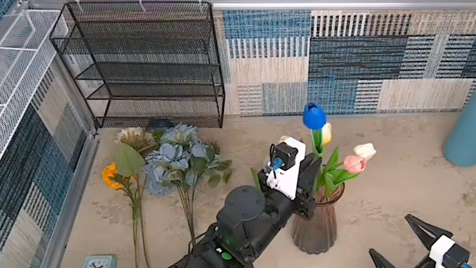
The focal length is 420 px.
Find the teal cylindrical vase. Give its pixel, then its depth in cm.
(471, 138), 105.8 cm
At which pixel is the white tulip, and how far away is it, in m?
(365, 150), 0.839 m
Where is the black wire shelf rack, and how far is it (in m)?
(128, 60), 1.123 m
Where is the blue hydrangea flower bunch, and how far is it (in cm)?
(179, 158), 100.5 cm
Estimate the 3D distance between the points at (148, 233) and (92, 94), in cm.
37.7
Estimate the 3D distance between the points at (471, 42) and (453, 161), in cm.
31.4
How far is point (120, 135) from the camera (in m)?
1.119
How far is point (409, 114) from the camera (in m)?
1.293
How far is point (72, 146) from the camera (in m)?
1.175
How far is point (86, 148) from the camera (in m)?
1.235
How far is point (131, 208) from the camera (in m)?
1.006
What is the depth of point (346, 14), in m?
1.039
